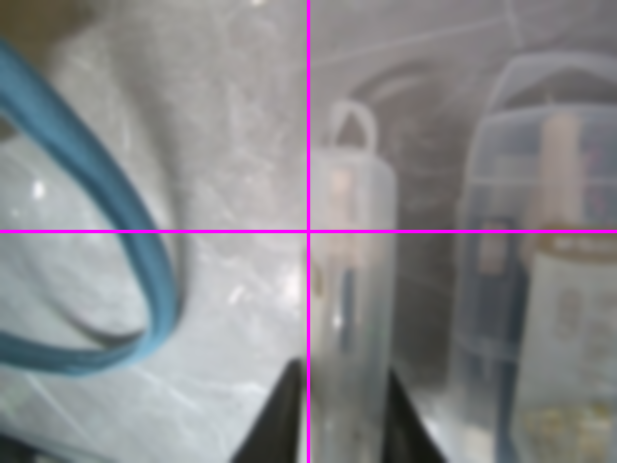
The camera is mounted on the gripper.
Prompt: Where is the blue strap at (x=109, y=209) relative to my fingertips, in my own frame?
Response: 82 mm left, 50 mm up, 26 mm forward

